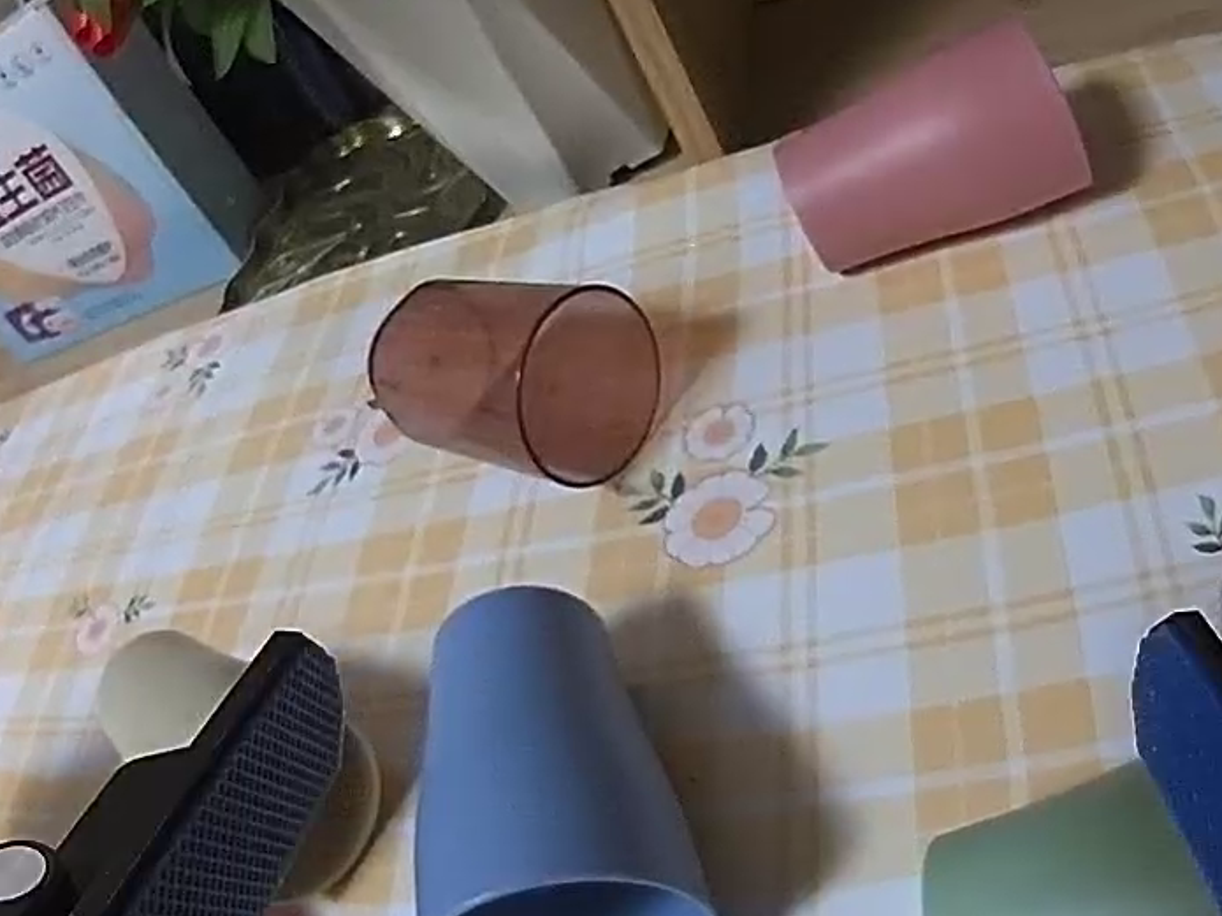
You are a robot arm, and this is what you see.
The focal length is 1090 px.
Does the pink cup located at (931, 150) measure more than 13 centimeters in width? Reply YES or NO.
NO
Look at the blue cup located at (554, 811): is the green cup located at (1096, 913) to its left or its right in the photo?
right
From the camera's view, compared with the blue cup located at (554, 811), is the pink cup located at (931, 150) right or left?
right
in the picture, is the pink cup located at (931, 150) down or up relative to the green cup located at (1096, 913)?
up
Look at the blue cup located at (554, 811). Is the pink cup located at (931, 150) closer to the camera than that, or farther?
farther
